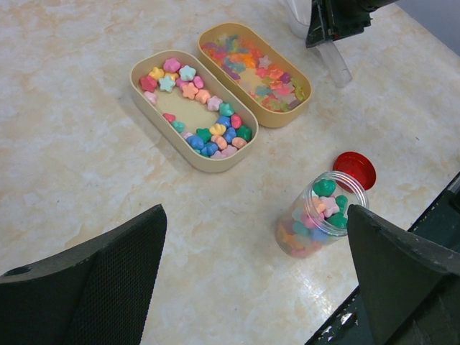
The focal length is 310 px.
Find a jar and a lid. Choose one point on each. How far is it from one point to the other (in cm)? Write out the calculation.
Jar: at (307, 230), depth ≈ 32.1 cm
Lid: at (351, 163), depth ≈ 46.4 cm
Offset across the image ≈ 11.5 cm
Depth offset = 46.4 - 32.1 = 14.3 cm
Total distance = √(offset across the image² + depth offset²) = √(11.5² + 14.3²) = 18.4 cm
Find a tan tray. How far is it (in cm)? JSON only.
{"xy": [191, 113], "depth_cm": 44.6}
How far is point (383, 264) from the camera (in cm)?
10.6
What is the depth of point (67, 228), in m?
0.35
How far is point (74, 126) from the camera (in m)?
0.40
